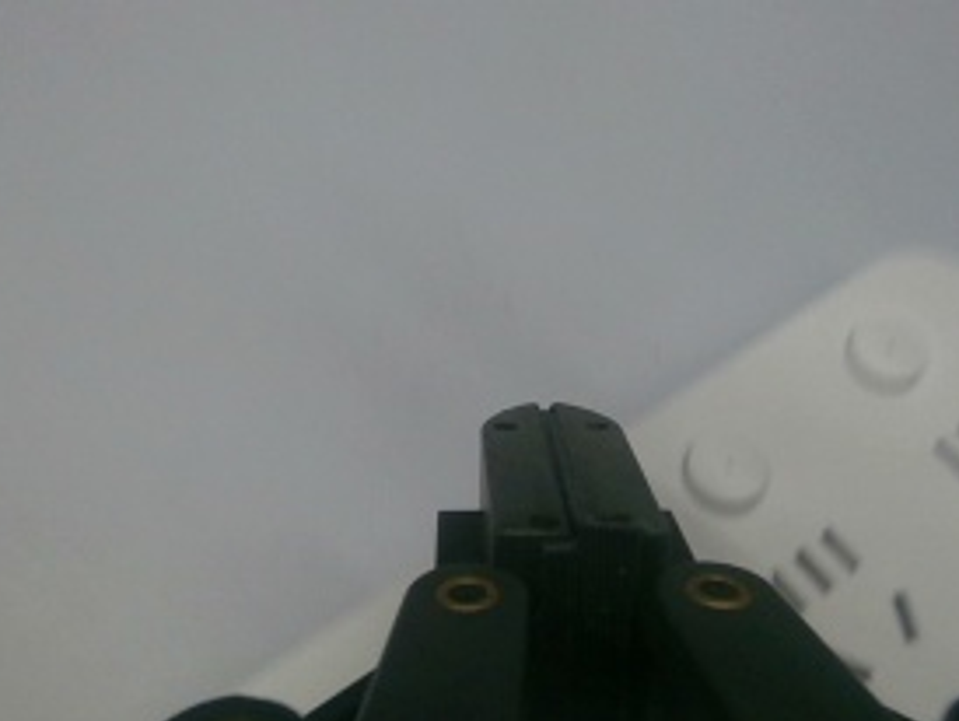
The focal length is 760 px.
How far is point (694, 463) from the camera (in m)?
0.135
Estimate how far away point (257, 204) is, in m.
0.205
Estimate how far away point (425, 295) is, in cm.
19.1
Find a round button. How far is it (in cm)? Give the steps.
Position in the image: (887, 351)
Opposite edges: (848, 358), (929, 358)
Apparent size = 929 - 848 = 81 px
Real size: about 1.6 cm
Distance from the camera = focal length * real size / apparent size = 760 * 1.6 / 81 = 15.0 cm
